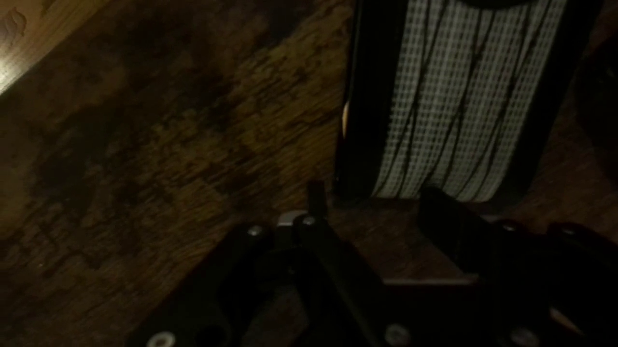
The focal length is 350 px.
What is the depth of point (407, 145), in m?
0.154
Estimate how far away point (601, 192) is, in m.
0.188
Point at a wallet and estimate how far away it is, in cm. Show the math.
Position in the image: (454, 106)
Edge pixels: (345, 93), (559, 104)
Apparent size = √((559 - 345)² + (104 - 93)²) = 214 px
Physical size ≈ 9.2 cm
Depth = focal length · physical size / apparent size = 350 · 9.2 / 214 = 15.0 cm
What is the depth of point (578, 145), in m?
0.178
